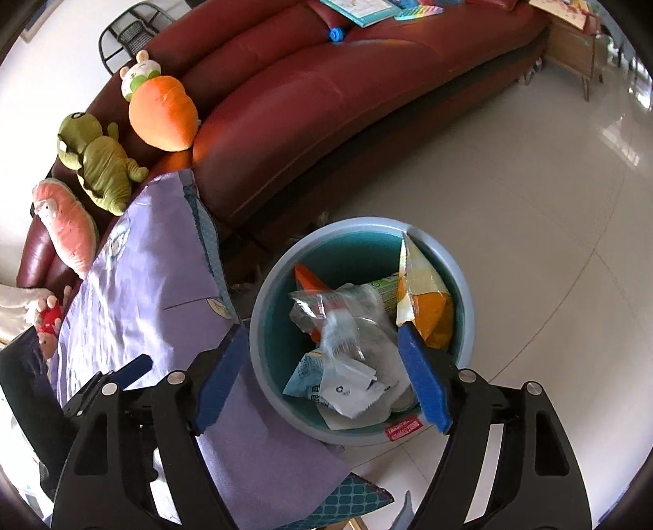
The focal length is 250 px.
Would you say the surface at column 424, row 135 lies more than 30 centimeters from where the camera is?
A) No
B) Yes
B)
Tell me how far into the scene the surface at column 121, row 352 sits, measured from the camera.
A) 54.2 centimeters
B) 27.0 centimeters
B)
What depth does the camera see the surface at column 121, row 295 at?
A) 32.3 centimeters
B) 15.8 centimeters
A)
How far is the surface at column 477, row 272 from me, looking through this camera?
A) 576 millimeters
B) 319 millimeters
A)
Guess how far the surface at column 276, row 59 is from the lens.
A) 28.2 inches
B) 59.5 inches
A)
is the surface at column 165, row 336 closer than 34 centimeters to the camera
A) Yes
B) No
A)
